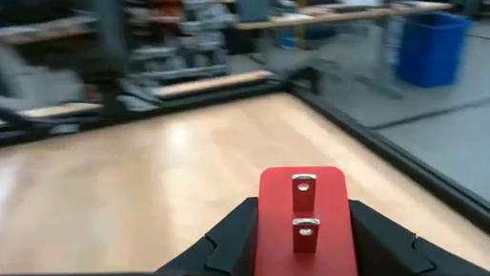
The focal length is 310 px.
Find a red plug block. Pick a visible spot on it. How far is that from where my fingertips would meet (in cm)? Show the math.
Where the fingertips would meet: pixel (298, 209), depth ≈ 10.9 cm
Red plug block: pixel (306, 270), depth ≈ 7.8 cm
Ahead = object depth − fingertip depth = 7.8 − 10.9 = -3.1 cm
Right of the fingertips ≈ -0.1 cm
Down from the fingertips ≈ 1.0 cm
Total distance = √(ahead² + right² + down²) = √((-3.1)² + (-0.1)² + 1.0²) = 3.3 cm
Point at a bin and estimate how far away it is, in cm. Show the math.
Position in the image: (431, 50)
Opposite edges: (421, 86), (440, 12)
Apparent span = √((440 − 421)² + (86 − 12)²) = 76 px
True span ≈ 70.2 cm
Distance = focal length × true span ÷ apparent span = 310 × 70.2 ÷ 76 = 286.3 cm
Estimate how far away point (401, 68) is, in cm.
325.4
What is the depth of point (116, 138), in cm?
56.2
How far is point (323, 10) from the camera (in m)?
2.546
